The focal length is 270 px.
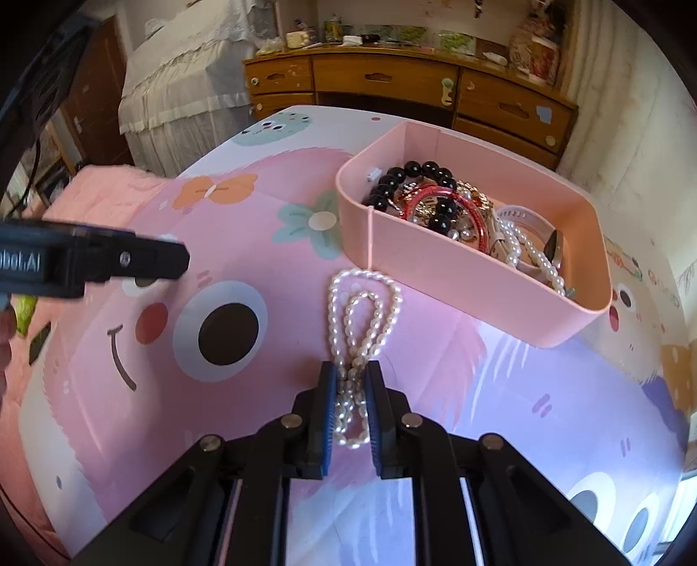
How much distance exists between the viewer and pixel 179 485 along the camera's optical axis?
4.6 cm

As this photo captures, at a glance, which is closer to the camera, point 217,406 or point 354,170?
point 217,406

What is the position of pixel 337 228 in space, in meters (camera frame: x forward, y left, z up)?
(0.183, 0.009, 0.050)

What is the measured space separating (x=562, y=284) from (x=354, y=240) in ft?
0.40

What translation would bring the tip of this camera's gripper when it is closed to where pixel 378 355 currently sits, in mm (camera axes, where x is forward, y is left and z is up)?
(4, -14, 8)

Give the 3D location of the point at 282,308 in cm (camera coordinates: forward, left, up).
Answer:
(15.2, 3.9, -0.5)

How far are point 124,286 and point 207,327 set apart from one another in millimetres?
115

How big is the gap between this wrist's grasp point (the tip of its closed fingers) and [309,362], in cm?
2.3

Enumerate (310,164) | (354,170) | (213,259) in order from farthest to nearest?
1. (310,164)
2. (213,259)
3. (354,170)

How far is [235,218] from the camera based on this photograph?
0.20 m

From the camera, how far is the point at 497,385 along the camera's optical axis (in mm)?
120

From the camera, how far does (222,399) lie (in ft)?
0.41

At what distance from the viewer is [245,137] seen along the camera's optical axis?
295mm

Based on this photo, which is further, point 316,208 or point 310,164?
point 310,164

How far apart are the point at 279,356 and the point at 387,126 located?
30.2 centimetres

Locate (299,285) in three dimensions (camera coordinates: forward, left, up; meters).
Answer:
(0.159, 0.031, 0.009)

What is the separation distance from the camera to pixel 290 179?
0.22 meters

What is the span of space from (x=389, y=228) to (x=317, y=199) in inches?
3.98

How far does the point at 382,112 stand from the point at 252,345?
0.86 metres

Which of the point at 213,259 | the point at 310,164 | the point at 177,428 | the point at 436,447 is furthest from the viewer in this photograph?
the point at 310,164

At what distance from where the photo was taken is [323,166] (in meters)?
0.23

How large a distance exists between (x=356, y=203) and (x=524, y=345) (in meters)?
0.12

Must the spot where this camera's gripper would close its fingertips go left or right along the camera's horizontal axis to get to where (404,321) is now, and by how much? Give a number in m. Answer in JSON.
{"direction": "right", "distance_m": 0.029}

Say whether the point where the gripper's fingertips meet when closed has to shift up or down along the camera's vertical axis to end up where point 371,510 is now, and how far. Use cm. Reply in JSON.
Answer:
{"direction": "down", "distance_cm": 5.9}

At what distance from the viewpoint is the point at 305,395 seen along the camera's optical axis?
0.306 ft

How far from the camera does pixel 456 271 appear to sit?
12.2cm

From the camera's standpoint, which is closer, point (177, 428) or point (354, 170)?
point (177, 428)
